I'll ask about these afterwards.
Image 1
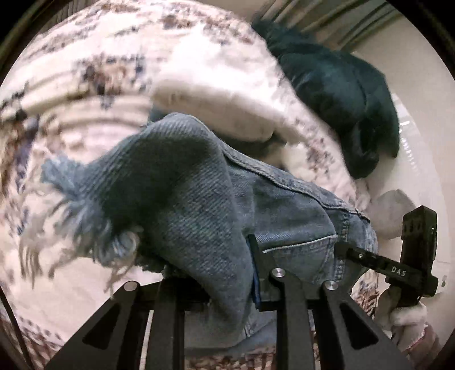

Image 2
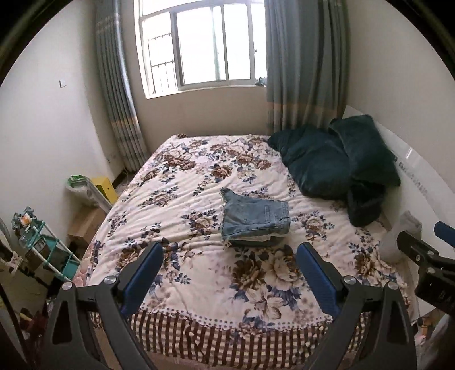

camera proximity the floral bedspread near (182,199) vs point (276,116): floral bedspread near (182,199)
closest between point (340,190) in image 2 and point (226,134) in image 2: point (340,190) in image 2
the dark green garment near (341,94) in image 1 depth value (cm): 52.5
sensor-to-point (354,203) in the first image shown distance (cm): 58.0
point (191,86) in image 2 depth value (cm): 179.2
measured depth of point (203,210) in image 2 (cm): 98.2
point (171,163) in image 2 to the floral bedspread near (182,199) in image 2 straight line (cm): 51.0
